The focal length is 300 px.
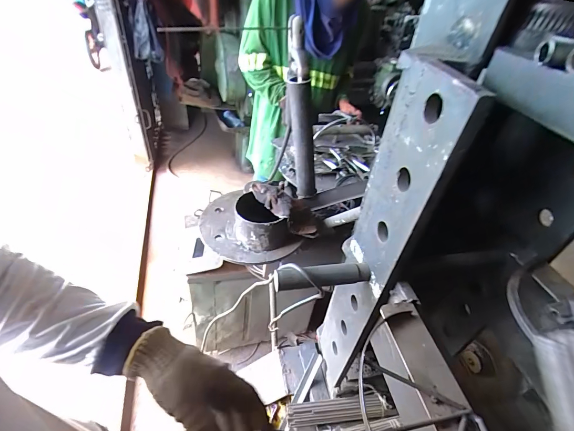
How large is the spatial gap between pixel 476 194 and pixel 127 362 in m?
0.60

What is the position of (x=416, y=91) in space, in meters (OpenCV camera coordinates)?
(0.154, -0.147, 0.358)

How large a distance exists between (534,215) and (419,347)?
0.37 metres

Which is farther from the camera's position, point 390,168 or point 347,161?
point 347,161

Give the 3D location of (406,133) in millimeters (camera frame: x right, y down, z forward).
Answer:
(154, -106, 388)

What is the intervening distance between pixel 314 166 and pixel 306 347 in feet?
2.04

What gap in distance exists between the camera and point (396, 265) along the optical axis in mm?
423

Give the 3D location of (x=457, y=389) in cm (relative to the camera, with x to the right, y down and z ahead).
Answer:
(18.7, 19.2, 33.2)

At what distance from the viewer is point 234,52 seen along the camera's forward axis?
165.9 centimetres

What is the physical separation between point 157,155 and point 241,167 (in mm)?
864

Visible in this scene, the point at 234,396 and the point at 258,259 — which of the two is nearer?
the point at 234,396

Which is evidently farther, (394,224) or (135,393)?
(135,393)

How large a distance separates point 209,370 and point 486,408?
4.696 ft

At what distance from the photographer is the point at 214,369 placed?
0.33 m

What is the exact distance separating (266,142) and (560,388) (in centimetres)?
116.5

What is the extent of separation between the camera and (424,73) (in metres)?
0.34

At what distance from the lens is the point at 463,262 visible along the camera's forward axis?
0.55 meters

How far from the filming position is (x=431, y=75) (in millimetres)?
336

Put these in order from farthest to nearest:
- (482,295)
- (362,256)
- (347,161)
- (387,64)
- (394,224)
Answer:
(387,64)
(347,161)
(482,295)
(362,256)
(394,224)

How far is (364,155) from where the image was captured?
104.1 centimetres

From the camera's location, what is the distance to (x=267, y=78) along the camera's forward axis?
40.14 inches

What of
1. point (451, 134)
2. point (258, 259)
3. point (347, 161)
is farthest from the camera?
point (347, 161)

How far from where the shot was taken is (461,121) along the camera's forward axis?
0.961ft
